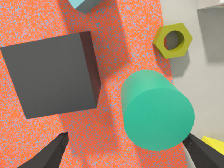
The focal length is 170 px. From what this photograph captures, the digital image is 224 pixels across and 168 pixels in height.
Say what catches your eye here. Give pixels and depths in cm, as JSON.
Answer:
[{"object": "nut", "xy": [181, 43], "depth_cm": 14.2}, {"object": "cylinder", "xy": [155, 111], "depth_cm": 11.4}, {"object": "block", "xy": [54, 74], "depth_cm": 10.8}]

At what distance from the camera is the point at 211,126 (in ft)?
0.579

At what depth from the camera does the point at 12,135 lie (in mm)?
180

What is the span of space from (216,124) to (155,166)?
7.8cm

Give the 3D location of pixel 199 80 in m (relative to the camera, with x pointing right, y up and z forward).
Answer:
(0.082, 0.003, 0.162)

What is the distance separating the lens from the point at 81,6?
0.364 ft

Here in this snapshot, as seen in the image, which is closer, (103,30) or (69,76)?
(69,76)

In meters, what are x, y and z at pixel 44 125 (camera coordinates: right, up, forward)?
(-0.069, -0.042, 0.176)

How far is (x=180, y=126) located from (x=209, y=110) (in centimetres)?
7.4

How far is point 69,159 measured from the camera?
0.620ft

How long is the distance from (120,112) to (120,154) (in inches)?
1.97

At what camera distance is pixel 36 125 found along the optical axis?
17.6 centimetres

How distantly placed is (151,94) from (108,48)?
0.063 meters

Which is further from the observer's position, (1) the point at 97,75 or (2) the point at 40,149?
(2) the point at 40,149

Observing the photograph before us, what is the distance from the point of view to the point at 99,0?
13.2 cm

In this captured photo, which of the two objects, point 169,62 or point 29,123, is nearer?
point 169,62

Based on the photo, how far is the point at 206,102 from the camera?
16.9cm

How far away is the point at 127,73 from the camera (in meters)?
0.159
